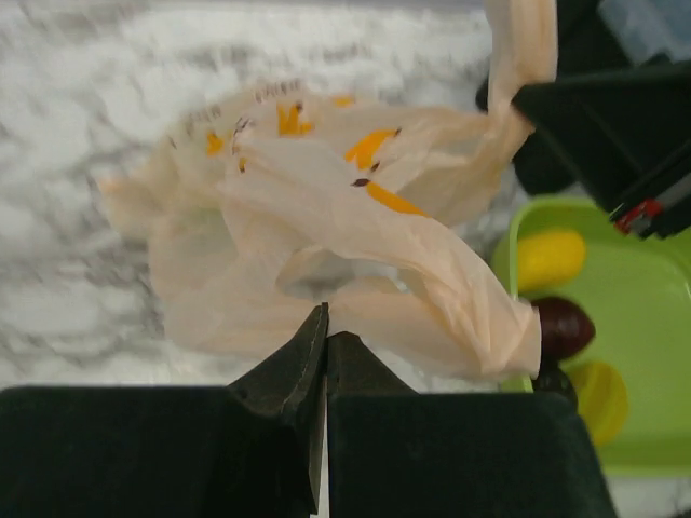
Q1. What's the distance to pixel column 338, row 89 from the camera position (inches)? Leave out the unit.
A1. 20.8

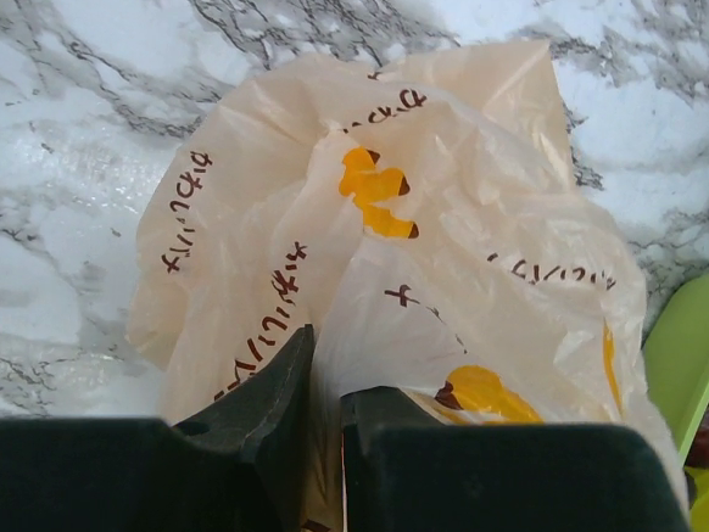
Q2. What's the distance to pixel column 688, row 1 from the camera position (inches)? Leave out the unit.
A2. 15.8

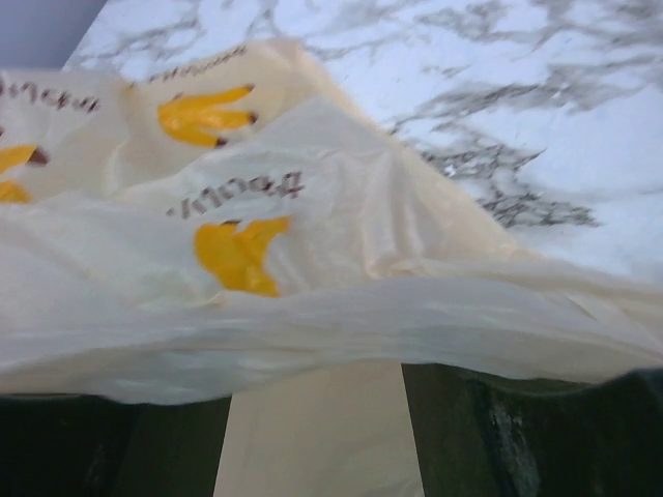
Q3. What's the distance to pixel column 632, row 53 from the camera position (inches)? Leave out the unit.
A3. 10.3

